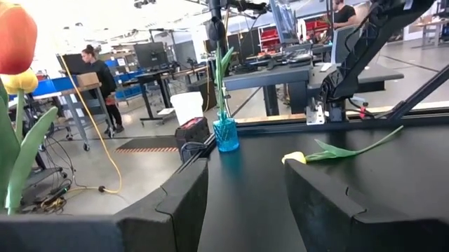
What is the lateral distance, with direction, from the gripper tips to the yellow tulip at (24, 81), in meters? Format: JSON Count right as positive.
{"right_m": -0.212}
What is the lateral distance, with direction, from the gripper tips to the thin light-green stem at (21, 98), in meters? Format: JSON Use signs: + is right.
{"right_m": -0.215}
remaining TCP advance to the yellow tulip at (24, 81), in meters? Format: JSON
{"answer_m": 0.129}
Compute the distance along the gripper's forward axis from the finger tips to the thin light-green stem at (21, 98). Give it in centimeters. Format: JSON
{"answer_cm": 12.4}
